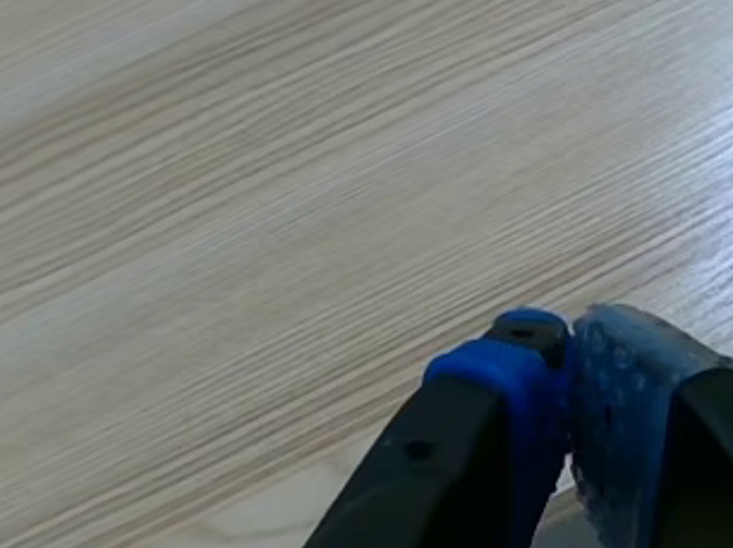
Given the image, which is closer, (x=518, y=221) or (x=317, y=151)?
(x=518, y=221)

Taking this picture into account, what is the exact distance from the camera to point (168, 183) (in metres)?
0.30

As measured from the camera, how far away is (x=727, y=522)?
85 mm

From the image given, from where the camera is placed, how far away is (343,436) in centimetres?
23.4

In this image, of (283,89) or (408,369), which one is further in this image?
(283,89)

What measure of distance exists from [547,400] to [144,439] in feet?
0.54

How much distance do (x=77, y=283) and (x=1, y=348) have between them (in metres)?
0.03

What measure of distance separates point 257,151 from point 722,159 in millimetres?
137

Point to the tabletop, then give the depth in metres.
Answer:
[319,75], 0.303 metres

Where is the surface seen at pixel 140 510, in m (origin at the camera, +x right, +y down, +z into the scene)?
(-0.056, 0.060, 0.243)

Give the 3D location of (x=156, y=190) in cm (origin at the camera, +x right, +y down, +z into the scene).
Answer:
(-6.3, -2.5, 29.9)

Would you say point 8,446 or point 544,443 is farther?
point 8,446

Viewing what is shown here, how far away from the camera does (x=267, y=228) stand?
277 mm

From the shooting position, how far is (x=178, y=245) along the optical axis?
0.28 m

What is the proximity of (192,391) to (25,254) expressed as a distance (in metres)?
0.08

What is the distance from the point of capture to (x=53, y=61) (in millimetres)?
350

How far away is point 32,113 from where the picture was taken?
0.34m

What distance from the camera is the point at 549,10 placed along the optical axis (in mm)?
285
